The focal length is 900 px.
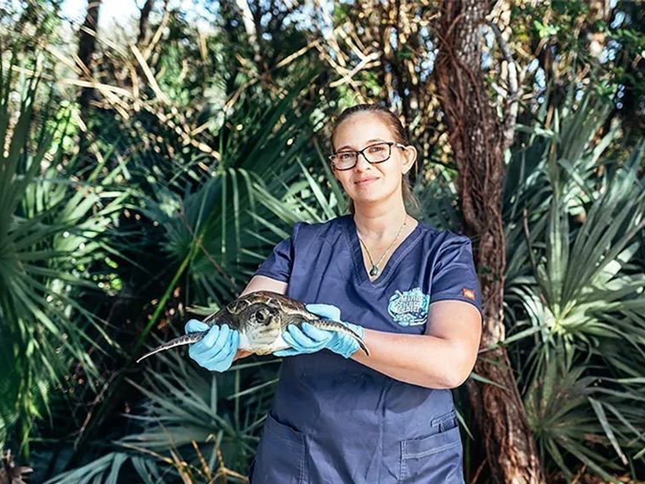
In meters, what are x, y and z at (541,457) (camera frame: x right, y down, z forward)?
(0.83, 0.81, 3.36)

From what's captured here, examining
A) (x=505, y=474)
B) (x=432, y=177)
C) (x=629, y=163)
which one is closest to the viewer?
(x=505, y=474)

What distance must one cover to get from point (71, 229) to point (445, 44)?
1697 mm

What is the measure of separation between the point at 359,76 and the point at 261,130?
1460 mm

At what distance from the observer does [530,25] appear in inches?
175

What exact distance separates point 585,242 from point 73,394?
2.48 meters

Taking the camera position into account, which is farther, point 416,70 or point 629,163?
point 416,70

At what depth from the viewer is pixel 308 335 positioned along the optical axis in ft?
5.07

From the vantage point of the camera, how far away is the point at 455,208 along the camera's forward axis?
12.3ft

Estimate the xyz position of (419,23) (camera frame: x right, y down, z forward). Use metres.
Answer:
(0.50, -1.13, 4.65)

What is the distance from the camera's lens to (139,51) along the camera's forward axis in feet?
18.8

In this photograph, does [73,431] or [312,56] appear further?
[312,56]

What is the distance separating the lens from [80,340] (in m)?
4.30

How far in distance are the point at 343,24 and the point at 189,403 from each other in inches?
100

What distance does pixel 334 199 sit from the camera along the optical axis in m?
3.81

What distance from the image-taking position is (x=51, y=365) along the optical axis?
12.4 ft

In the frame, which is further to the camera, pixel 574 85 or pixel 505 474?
pixel 574 85

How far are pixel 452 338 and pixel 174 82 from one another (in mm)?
5110

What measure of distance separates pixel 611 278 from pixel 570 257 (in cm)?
23

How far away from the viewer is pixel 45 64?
5.29 m

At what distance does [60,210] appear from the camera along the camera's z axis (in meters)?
4.25

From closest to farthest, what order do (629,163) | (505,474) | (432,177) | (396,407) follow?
(396,407)
(505,474)
(629,163)
(432,177)

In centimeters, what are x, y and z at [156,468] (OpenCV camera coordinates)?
(-68, 93, 371)
